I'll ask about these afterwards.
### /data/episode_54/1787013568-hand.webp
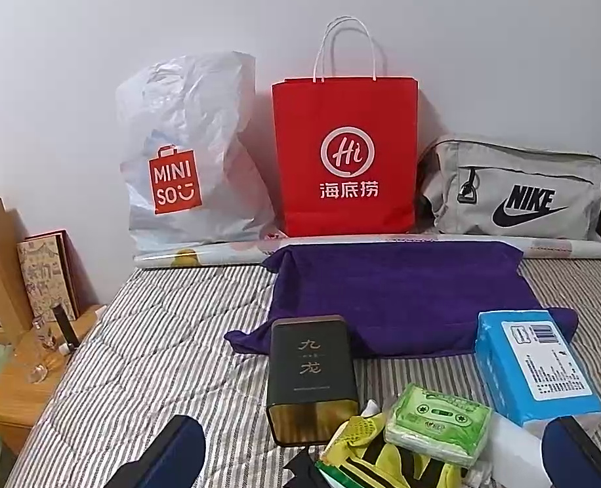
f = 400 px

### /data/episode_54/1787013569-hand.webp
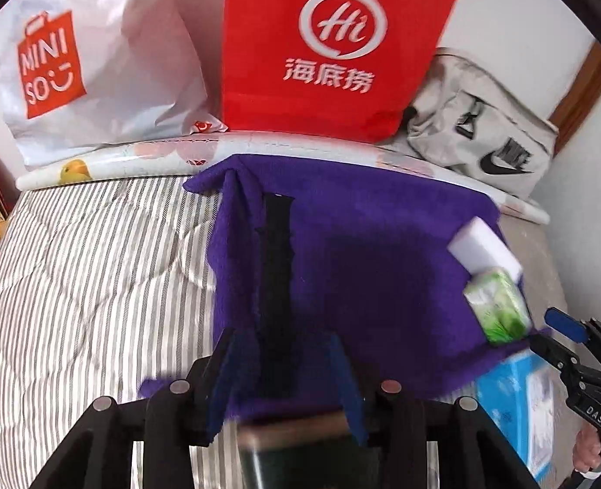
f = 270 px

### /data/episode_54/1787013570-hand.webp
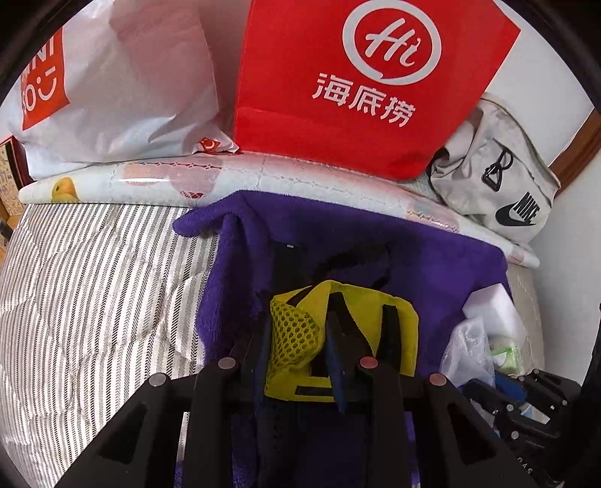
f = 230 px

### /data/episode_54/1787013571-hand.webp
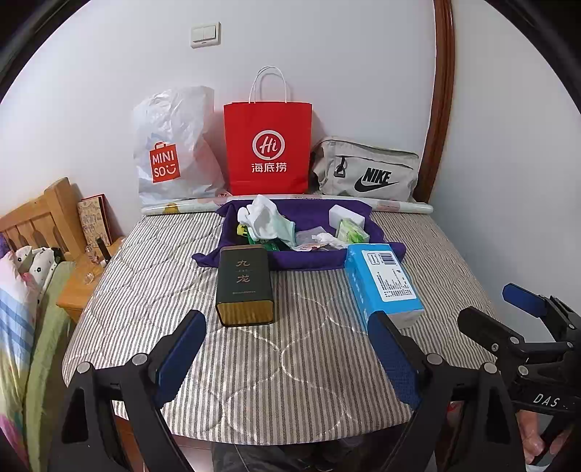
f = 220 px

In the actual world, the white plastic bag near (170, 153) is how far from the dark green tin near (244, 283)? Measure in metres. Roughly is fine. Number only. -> 0.40
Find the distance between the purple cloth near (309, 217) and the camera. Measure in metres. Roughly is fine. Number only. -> 0.55
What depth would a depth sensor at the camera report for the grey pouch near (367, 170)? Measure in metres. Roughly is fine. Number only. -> 0.58
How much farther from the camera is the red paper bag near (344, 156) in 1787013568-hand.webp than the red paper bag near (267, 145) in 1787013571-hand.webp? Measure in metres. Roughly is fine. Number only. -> 0.10
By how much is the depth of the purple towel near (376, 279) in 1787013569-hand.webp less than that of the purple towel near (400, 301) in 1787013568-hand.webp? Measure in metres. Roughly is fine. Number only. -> 0.29
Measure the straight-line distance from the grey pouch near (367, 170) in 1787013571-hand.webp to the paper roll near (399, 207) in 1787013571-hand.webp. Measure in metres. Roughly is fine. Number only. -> 0.15
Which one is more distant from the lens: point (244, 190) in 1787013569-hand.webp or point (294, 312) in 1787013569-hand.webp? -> point (244, 190) in 1787013569-hand.webp
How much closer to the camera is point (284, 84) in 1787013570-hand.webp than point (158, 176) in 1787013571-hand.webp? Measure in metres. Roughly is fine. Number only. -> 0.34
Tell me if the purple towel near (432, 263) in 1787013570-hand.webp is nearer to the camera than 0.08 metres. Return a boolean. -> False
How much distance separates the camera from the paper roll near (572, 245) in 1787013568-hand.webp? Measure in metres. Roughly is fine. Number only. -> 0.59
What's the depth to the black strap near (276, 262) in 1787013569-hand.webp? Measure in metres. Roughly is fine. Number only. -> 0.22
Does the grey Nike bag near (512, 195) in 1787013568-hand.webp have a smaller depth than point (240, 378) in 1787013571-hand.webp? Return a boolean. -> False
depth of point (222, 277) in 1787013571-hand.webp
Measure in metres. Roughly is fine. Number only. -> 0.32
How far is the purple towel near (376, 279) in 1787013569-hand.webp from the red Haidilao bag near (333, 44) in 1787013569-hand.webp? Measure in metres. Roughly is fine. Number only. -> 0.24
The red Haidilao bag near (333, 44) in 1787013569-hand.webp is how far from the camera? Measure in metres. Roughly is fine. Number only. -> 0.22
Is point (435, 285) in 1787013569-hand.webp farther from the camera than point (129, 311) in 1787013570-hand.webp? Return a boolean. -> True
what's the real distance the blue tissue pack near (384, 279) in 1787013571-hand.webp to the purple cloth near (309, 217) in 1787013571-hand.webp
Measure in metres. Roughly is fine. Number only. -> 0.28
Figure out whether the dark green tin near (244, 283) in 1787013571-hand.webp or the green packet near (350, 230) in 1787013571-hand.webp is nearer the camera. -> dark green tin
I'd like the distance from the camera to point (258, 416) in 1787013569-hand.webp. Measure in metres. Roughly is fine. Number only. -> 0.11
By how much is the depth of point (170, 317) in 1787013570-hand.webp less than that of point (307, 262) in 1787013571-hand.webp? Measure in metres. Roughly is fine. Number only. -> 0.27
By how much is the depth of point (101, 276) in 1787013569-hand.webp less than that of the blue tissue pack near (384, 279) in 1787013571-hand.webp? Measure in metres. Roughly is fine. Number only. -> 0.15
